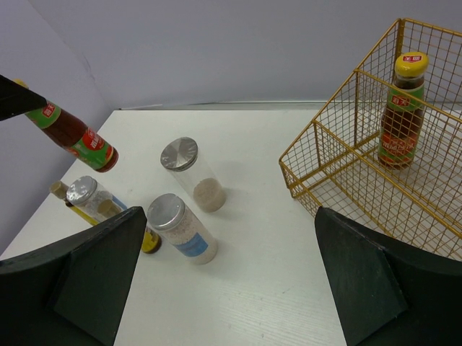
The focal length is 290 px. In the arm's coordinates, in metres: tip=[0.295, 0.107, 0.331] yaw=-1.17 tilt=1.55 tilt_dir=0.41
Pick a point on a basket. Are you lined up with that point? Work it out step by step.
Basket: at (333, 169)
Going straight down, the gripper lands at: (308, 332)
Offset right in the picture ≈ 0.091 m
Offset up in the picture ≈ 0.266 m
Picture right, in the arm's axes = (cos(yaw), sin(yaw)) = (cos(-1.17), sin(-1.17)) = (0.390, -0.921)
Picture up, in the arm's axes = (-sin(yaw), cos(yaw)) = (0.921, 0.390)
Move = offset right × picture right + offset up × picture up = 0.091 × (0.390, -0.921) + 0.266 × (0.921, 0.390) = (0.280, 0.020) m
New position = tip + move = (0.295, 0.107) + (0.280, 0.020) = (0.575, 0.127) m
Distance to move = √(0.280² + 0.020²) = 0.281 m
Lined up (within 0.02 m)? 0.281 ≥ 0.02, so no
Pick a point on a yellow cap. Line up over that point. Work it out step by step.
Yellow cap: at (411, 64)
Going straight down, the gripper lands at: (308, 332)
Offset right in the picture ≈ 0.182 m
Offset up in the picture ≈ 0.220 m
Picture right, in the arm's axes = (cos(yaw), sin(yaw)) = (cos(-1.17), sin(-1.17)) = (0.390, -0.921)
Picture up, in the arm's axes = (-sin(yaw), cos(yaw)) = (0.921, 0.390)
Move = offset right × picture right + offset up × picture up = 0.182 × (0.390, -0.921) + 0.220 × (0.921, 0.390) = (0.274, -0.082) m
New position = tip + move = (0.295, 0.107) + (0.274, -0.082) = (0.569, 0.025) m
Distance to move = √(0.274² + (-0.082)²) = 0.286 m
Lined up before moving (within 0.02 m)? 0.286 ≥ 0.02, so no
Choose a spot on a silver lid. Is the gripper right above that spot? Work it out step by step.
Silver lid: at (178, 155)
Going straight down, the gripper lands at: (308, 332)
Offset right in the picture ≈ -0.151 m
Offset up in the picture ≈ 0.245 m
Picture right, in the arm's axes = (cos(yaw), sin(yaw)) = (cos(-1.17), sin(-1.17)) = (0.390, -0.921)
Picture up, in the arm's axes = (-sin(yaw), cos(yaw)) = (0.921, 0.390)
Move = offset right × picture right + offset up × picture up = -0.151 × (0.390, -0.921) + 0.245 × (0.921, 0.390) = (0.167, 0.235) m
New position = tip + move = (0.295, 0.107) + (0.167, 0.235) = (0.462, 0.342) m
Distance to move = √(0.167² + 0.235²) = 0.288 m
Lined up (within 0.02 m)? 0.288 ≥ 0.02, so no
